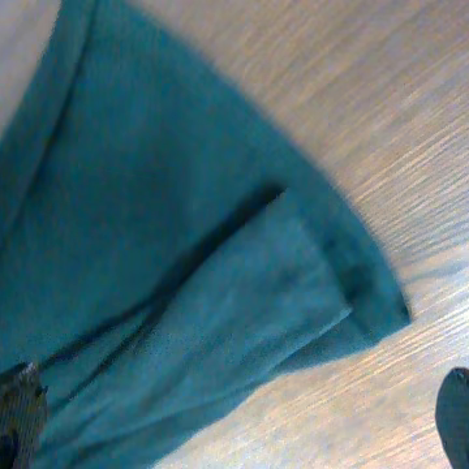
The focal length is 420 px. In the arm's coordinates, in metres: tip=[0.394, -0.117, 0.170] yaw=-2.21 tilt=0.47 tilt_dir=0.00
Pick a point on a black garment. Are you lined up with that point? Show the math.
Black garment: at (150, 259)
Where the gripper would land: (325, 273)
Offset right in the image ≈ -0.123 m
Offset up in the image ≈ 0.003 m
Image right, in the arm's axes = (cos(yaw), sin(yaw)) = (cos(-2.21), sin(-2.21)) = (-0.597, -0.803)
Image up, in the arm's axes = (-sin(yaw), cos(yaw)) = (0.803, -0.597)
Move = offset right × image right + offset up × image up = -0.123 × (-0.597, -0.803) + 0.003 × (0.803, -0.597) = (0.076, 0.097) m
Goal = tip + move = (0.394, -0.117) + (0.076, 0.097) = (0.470, -0.020) m
Distance to move = √(0.076² + 0.097²) = 0.123 m
Lined up (within 0.02 m)? 0.123 ≥ 0.02, so no
